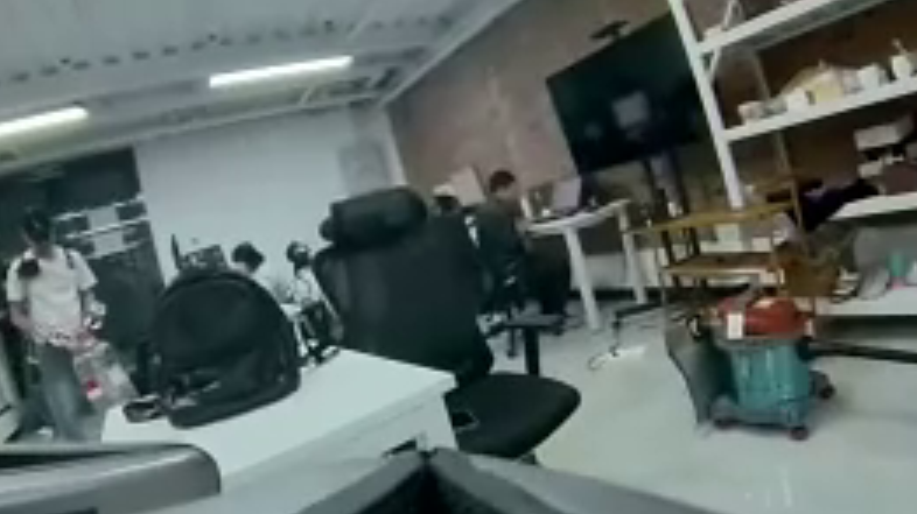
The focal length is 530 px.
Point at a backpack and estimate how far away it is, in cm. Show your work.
Location: (225, 337)
Opposite edges: (148, 349), (295, 349)
Span in the image = 295 - 148 = 147 px
Real span ≈ 29.3 cm
Depth = focal length × real span / span in the image = 530 × 29.3 / 147 = 105.6 cm
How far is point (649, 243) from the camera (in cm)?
346.8
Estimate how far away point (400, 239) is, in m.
1.791
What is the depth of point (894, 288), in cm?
178.4
